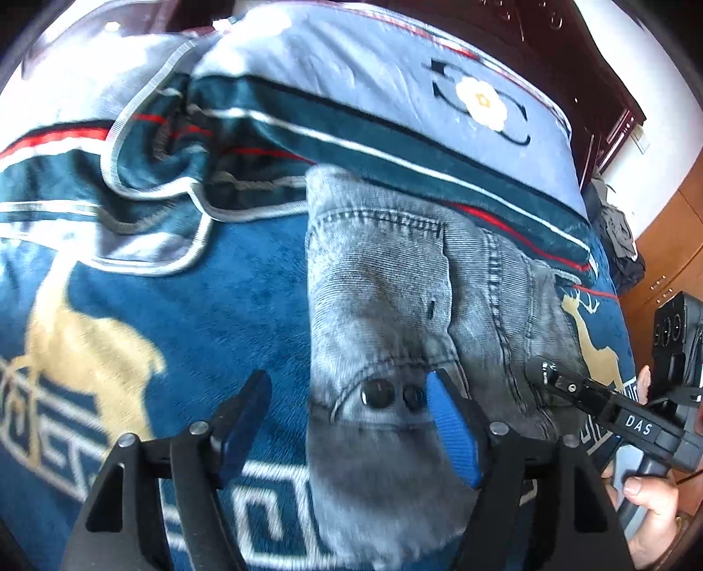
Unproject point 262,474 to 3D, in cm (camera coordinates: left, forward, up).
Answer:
(4.5, 11.9, -9.3)

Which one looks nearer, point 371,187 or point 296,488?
point 296,488

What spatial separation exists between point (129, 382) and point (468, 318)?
210 mm

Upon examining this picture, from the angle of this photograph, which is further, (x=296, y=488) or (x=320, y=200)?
(x=320, y=200)

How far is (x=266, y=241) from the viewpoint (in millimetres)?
198

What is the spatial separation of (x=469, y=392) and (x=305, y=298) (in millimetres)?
122

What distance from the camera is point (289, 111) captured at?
0.675ft

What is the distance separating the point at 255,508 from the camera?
0.106 m

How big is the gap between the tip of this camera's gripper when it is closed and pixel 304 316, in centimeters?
6.1

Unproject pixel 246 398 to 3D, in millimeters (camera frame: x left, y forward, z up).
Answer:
(37, 89, -35)

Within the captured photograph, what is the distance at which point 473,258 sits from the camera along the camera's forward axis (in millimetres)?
165

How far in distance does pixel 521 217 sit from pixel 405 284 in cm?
26.5

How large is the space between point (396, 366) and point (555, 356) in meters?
0.144

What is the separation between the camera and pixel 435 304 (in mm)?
144

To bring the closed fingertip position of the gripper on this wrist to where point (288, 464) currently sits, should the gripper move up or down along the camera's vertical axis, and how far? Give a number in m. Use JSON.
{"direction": "down", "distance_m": 0.054}

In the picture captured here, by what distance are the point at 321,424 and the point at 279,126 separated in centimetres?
24.6

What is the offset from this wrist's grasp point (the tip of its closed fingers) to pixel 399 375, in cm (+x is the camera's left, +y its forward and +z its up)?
(-2.2, -2.1, 0.4)

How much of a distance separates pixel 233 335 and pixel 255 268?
0.172 ft

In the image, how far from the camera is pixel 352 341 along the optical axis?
0.110 meters

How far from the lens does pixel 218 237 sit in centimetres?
18.7

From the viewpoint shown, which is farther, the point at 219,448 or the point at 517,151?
the point at 517,151

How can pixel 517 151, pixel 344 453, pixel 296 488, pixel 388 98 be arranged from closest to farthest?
pixel 344 453 → pixel 296 488 → pixel 388 98 → pixel 517 151

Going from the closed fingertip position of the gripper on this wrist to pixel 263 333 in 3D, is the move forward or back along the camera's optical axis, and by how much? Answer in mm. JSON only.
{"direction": "forward", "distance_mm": 34}

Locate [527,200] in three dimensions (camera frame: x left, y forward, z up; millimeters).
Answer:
(-241, 282, 136)

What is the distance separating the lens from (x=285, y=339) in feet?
0.548

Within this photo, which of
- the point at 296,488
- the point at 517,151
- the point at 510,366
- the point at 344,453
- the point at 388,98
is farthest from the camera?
the point at 517,151

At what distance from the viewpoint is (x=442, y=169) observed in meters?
0.264
